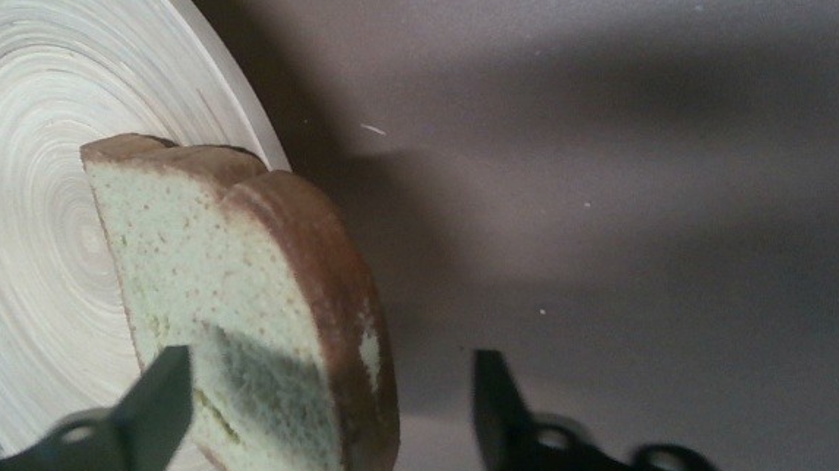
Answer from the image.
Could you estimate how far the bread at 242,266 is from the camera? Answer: ~14.5 cm
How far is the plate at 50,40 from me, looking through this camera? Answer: ~23.0 cm
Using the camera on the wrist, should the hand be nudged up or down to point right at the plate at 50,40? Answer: up
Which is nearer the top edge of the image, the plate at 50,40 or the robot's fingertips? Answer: the plate at 50,40
